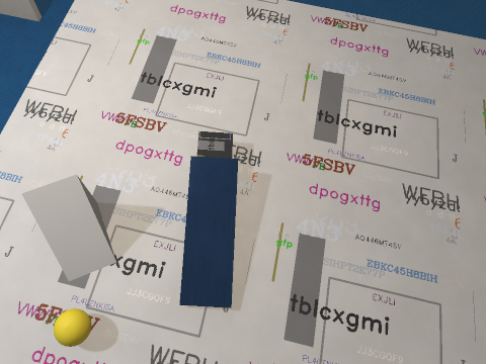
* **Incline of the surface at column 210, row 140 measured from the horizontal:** 0 degrees
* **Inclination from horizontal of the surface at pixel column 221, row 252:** 11 degrees
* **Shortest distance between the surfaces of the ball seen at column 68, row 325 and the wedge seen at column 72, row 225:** 4 cm
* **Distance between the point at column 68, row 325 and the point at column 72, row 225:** 11 cm
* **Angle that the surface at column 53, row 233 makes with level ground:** 46 degrees
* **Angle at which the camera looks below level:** 65 degrees
